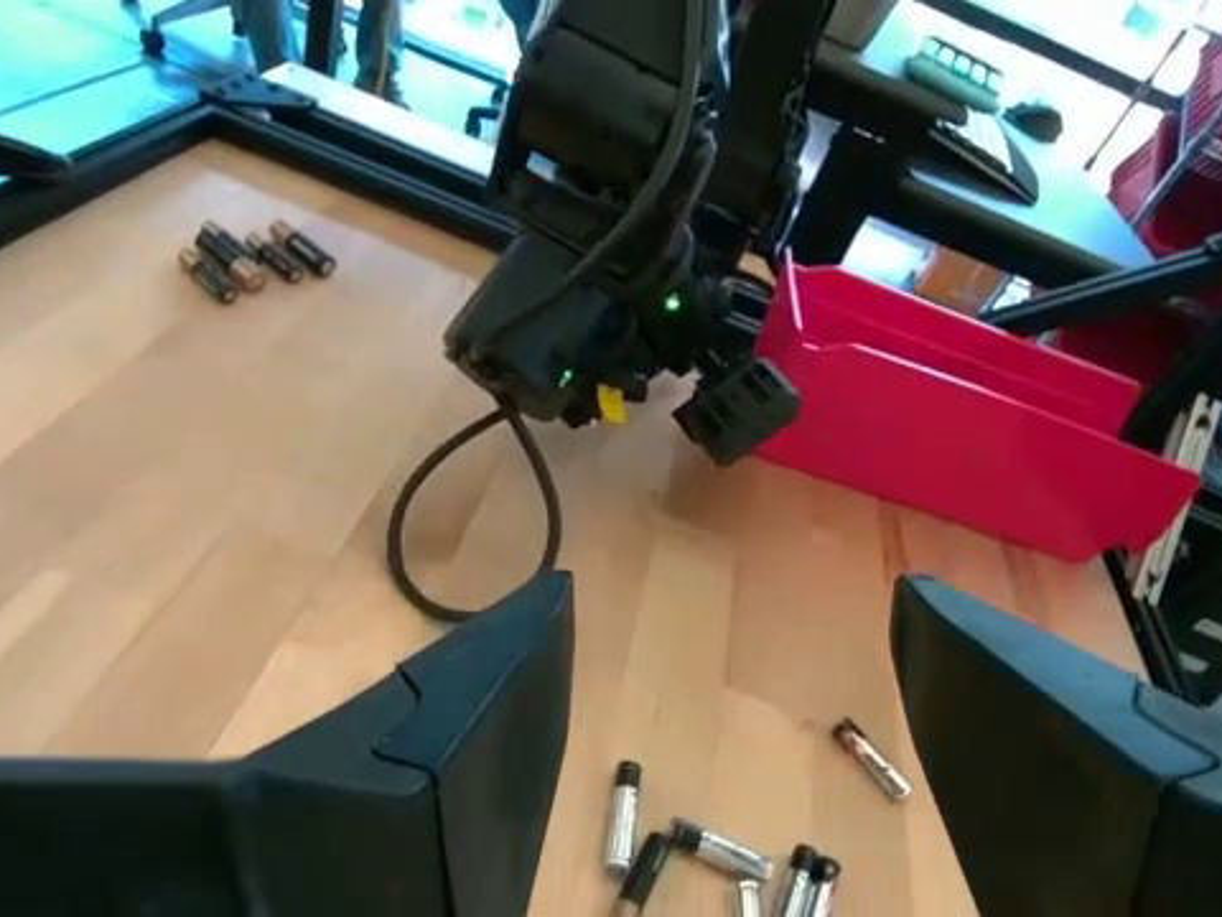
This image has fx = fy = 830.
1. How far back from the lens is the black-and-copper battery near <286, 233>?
0.516 m
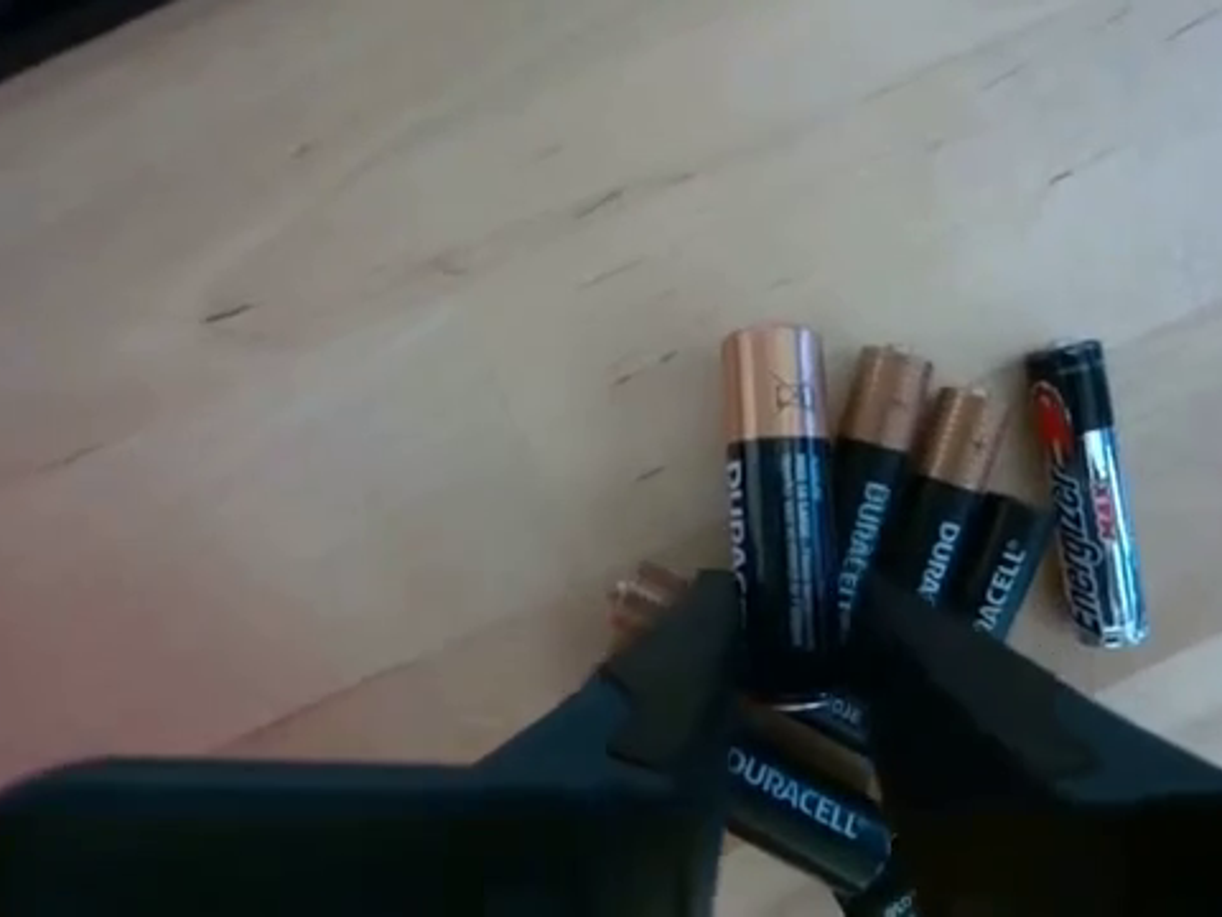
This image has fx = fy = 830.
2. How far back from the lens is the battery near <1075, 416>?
0.110 m
